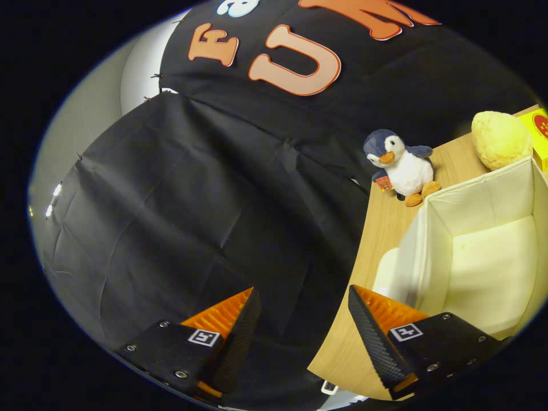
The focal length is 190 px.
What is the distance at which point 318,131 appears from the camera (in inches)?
28.12

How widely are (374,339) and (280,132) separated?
876mm

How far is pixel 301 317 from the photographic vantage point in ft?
2.022

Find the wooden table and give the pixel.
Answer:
[383,228]

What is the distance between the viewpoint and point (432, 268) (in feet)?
0.508

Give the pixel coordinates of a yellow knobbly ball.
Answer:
[499, 140]

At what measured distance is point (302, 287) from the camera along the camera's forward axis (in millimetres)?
675

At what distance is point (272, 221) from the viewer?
74.5 cm

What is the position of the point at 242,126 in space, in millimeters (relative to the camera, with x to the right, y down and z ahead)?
(-160, -423, 802)

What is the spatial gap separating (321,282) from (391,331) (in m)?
0.739

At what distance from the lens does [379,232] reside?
482mm

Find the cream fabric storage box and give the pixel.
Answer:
(542, 206)

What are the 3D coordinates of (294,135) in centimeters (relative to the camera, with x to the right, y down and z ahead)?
(8.3, -35.7, 77.6)

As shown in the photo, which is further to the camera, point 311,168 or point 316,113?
point 311,168

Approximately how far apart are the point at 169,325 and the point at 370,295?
131 millimetres

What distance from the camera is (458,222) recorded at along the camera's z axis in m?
0.191

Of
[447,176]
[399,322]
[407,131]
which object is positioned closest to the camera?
[399,322]

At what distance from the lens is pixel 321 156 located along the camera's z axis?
79.4 centimetres

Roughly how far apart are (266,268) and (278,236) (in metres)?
0.155

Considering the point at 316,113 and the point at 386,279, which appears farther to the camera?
the point at 316,113

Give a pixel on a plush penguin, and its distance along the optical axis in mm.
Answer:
(403,166), 351 mm
